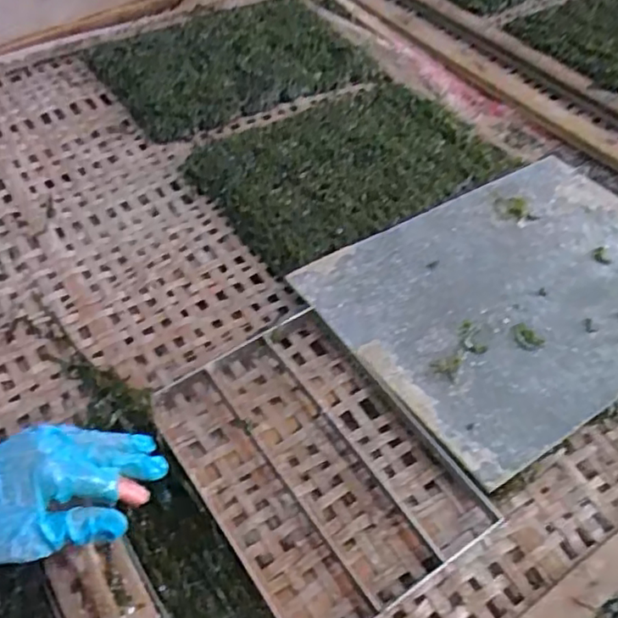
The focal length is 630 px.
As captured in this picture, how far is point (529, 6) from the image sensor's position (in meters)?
1.06

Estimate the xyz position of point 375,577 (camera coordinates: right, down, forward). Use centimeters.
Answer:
(5.0, 20.1, 47.6)

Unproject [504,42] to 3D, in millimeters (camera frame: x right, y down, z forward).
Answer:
(308, -418, 1000)

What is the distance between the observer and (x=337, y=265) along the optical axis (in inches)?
25.36

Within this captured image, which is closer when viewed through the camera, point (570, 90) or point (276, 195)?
point (276, 195)

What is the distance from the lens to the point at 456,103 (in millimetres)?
916

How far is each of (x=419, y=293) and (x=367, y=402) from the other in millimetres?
128

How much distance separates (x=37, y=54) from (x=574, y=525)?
0.95 meters

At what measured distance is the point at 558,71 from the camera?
0.94 m

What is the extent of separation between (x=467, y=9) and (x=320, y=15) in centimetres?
24.9

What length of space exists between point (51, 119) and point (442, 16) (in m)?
0.65

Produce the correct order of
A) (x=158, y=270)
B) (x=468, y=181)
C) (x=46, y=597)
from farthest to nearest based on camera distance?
(x=468, y=181)
(x=158, y=270)
(x=46, y=597)

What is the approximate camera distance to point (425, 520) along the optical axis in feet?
1.65

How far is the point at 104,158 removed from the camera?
31.15 inches

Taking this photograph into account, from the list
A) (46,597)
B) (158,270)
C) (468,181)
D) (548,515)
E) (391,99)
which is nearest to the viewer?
(46,597)

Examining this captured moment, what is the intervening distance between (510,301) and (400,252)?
121 mm

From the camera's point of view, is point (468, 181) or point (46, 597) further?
point (468, 181)

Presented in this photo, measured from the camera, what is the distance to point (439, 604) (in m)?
0.47

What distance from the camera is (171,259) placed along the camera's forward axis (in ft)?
2.25

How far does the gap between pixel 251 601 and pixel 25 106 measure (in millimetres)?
717

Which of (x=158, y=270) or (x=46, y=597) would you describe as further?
(x=158, y=270)

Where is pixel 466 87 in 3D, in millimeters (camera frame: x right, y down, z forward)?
(239, -336, 965)

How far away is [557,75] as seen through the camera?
37.08 inches
